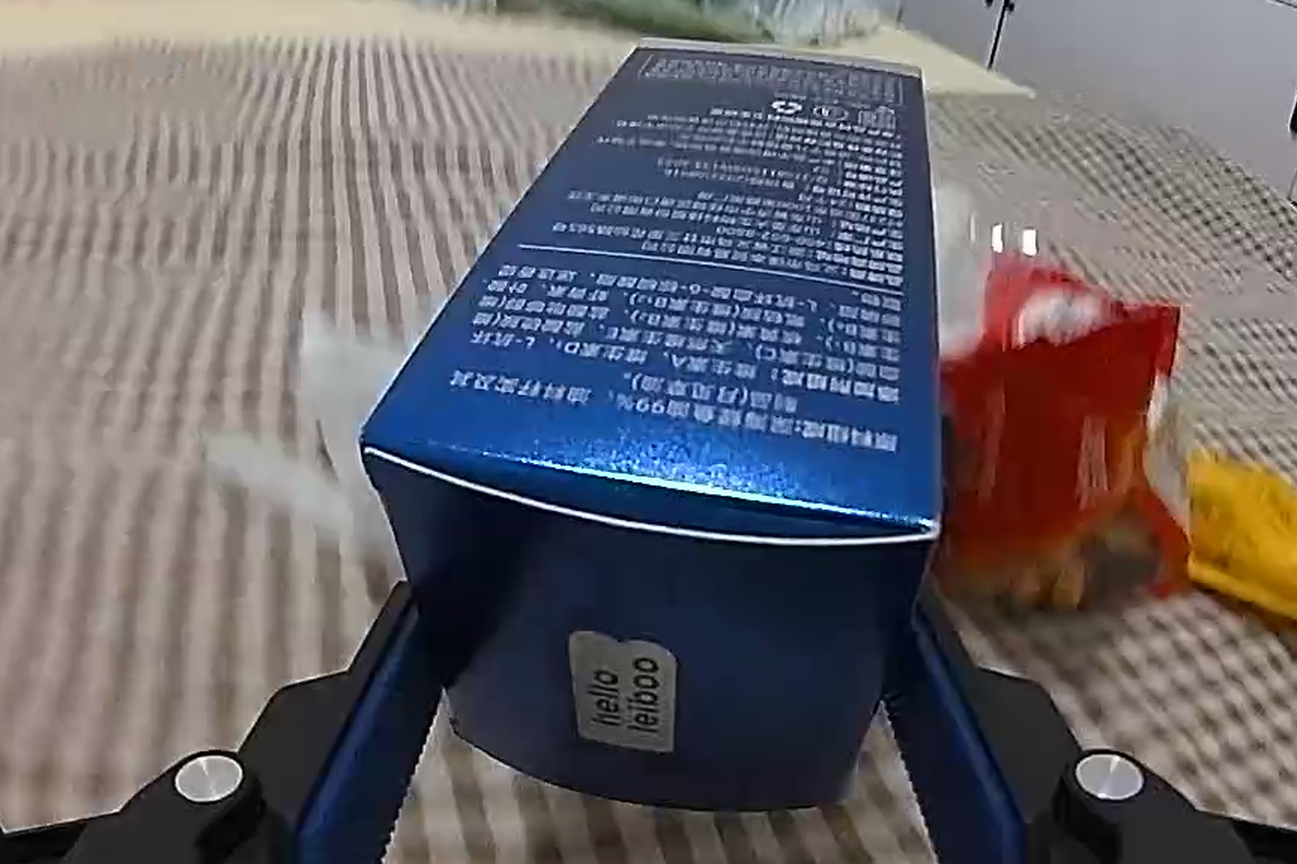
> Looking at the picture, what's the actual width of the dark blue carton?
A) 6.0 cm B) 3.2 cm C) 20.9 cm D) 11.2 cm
A
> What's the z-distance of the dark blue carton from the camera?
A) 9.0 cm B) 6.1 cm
A
